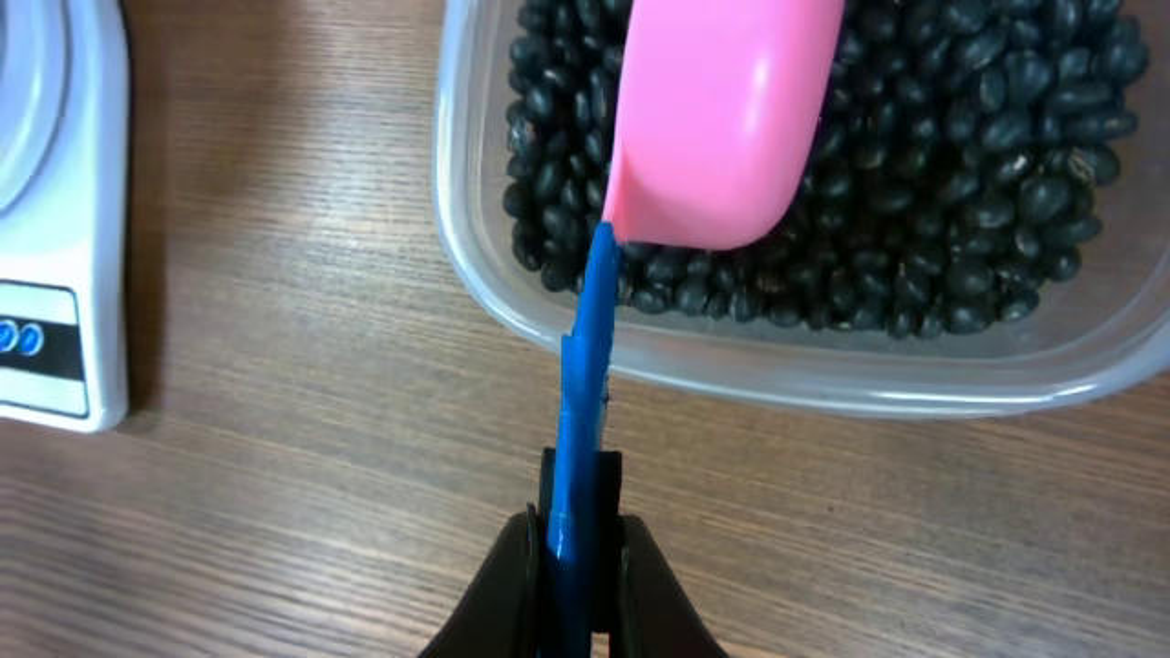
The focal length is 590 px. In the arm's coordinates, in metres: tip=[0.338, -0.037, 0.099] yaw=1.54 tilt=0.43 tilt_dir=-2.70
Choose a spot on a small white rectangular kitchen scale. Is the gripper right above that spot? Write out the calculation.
Small white rectangular kitchen scale: pixel (63, 35)
Where the gripper would land: (577, 545)
Gap right in the picture ≈ -0.215 m
Gap up in the picture ≈ 0.136 m
Picture right, in the arm's axes = (cos(yaw), sin(yaw)) = (cos(1.54), sin(1.54)) = (0.031, 1.000)
Picture up, in the arm's axes = (-sin(yaw), cos(yaw)) = (-1.000, 0.031)
Move = gap right * picture right + gap up * picture up = -0.215 * (0.031, 1.000) + 0.136 * (-1.000, 0.031) = (-0.143, -0.211) m
New position = tip + move = (0.338, -0.037) + (-0.143, -0.211) = (0.195, -0.248) m
Distance to move = sqrt((-0.143)^2 + (-0.211)^2) = 0.255 m
Lined up (within 0.02 m)? 0.255 >= 0.02, so no
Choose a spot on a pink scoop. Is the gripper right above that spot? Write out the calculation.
Pink scoop: pixel (713, 181)
Where the gripper would land: (577, 545)
Gap right in the picture ≈ 0.021 m
Gap up in the picture ≈ 0.065 m
Picture right, in the arm's axes = (cos(yaw), sin(yaw)) = (cos(1.54), sin(1.54)) = (0.031, 1.000)
Picture up, in the arm's axes = (-sin(yaw), cos(yaw)) = (-1.000, 0.031)
Move = gap right * picture right + gap up * picture up = 0.021 * (0.031, 1.000) + 0.065 * (-1.000, 0.031) = (-0.064, 0.023) m
New position = tip + move = (0.338, -0.037) + (-0.064, 0.023) = (0.274, -0.014) m
Distance to move = sqrt((-0.064)^2 + 0.023^2) = 0.068 m
Lined up (within 0.02 m)? 0.068 >= 0.02, so no
